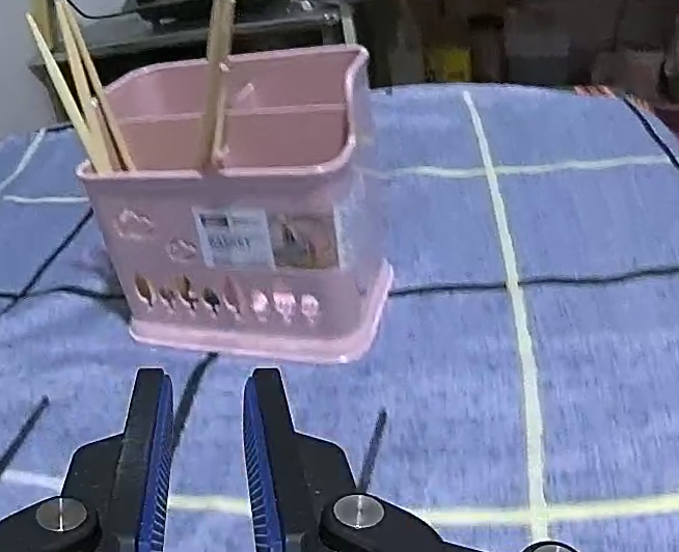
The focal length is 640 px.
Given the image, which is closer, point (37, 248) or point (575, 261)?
point (575, 261)

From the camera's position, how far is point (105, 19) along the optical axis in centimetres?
149.7

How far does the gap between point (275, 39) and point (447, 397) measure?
1128 mm

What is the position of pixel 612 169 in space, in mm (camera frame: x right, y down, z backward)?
(217, -78, -466)

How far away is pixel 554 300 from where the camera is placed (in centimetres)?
34.8

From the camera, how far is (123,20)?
57.33 inches

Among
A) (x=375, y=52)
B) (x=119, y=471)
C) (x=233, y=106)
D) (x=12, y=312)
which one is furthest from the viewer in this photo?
(x=375, y=52)

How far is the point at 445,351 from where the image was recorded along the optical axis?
327 millimetres

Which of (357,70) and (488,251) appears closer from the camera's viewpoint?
(357,70)

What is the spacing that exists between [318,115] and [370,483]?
175 mm

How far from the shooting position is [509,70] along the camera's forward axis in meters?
1.470

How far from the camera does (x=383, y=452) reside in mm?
278

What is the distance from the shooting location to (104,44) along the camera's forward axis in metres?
1.281

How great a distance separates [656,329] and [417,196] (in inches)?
8.33

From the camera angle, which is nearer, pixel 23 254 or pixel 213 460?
pixel 213 460

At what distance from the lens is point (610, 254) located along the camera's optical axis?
14.80 inches

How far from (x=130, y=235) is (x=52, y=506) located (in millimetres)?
268

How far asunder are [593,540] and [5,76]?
1.425 metres

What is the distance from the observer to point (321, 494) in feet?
0.287

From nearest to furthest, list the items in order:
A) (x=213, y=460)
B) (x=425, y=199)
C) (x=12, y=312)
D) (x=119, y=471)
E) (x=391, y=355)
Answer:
(x=119, y=471) < (x=213, y=460) < (x=391, y=355) < (x=12, y=312) < (x=425, y=199)

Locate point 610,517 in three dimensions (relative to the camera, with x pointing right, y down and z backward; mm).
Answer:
(115, 98, -232)

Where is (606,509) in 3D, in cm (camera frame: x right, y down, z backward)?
(11.4, 9.5, -23.5)

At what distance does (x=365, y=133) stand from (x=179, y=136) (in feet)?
0.335
